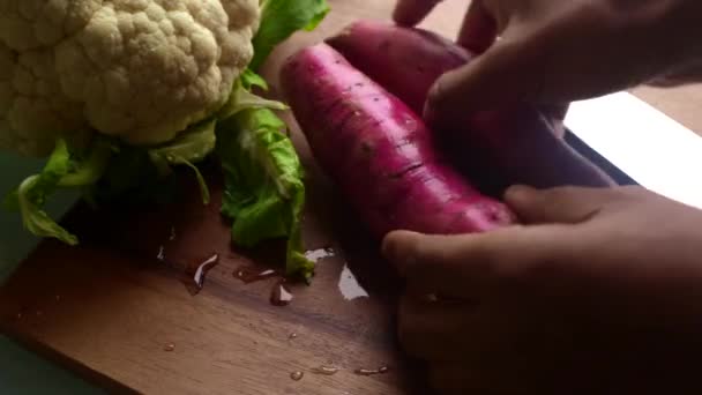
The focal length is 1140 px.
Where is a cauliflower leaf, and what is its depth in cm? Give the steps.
Position in the image: (263, 184)
Edges: (243, 111), (290, 275)
Size in pixels = sqrt((290 - 243)^2 + (275 - 111)^2) = 171 px
True size: about 9.1 cm
Distance from the camera = focal length * true size / size in pixels = 1140 * 9.1 / 171 = 60.7 cm
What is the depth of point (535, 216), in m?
0.517
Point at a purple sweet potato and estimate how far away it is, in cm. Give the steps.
Position in the image: (482, 132)
Edges: (348, 28), (611, 185)
Size in pixels = sqrt((611 - 348)^2 + (185 - 28)^2) = 306 px
True size: about 16.2 cm
Distance from the camera = focal length * true size / size in pixels = 1140 * 16.2 / 306 = 60.4 cm
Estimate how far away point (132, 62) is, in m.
0.561
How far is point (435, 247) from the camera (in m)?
0.513
